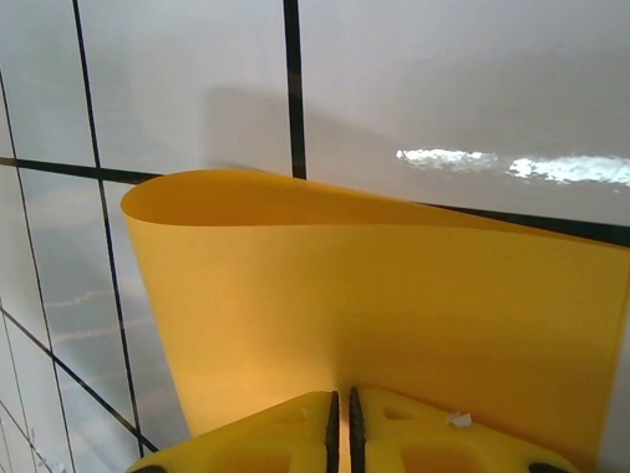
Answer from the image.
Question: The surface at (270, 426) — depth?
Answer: Close to 7.4 centimetres.

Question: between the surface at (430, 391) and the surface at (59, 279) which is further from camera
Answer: The surface at (59, 279) is farther.

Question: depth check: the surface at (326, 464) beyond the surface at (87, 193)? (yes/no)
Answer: no

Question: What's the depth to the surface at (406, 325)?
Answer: Estimated at 7.9 centimetres.

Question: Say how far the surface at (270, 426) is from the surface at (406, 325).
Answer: It's about 2.6 centimetres.

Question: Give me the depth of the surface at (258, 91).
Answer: I'd estimate 9.9 centimetres.

